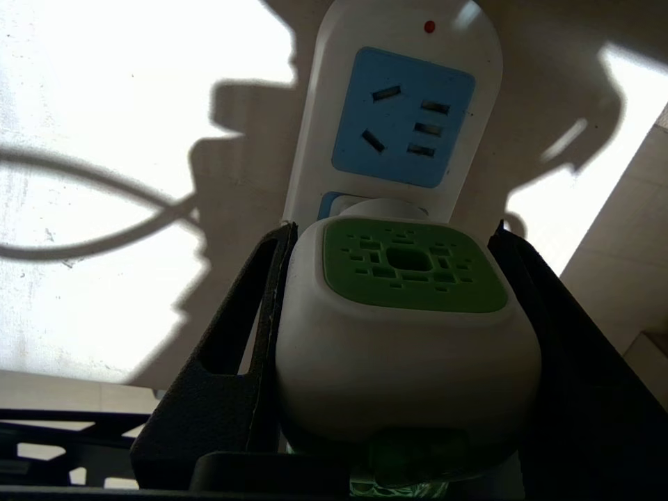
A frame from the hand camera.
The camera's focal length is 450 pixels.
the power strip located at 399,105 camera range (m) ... 0.118
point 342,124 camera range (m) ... 0.120
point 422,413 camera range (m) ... 0.071
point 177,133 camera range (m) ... 0.161
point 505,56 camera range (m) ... 0.145
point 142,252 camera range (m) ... 0.187
